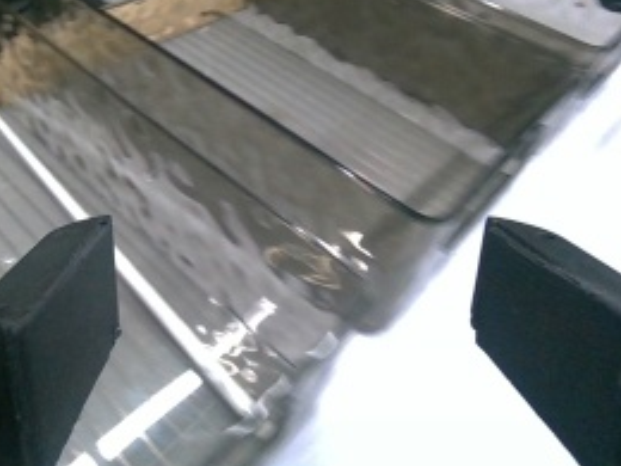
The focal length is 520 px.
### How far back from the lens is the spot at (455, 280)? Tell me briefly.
The depth is 10 inches.

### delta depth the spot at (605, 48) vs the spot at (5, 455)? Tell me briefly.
Around 9 inches deeper.

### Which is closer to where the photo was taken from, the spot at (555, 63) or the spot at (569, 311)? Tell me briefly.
The spot at (569, 311) is closer to the camera.

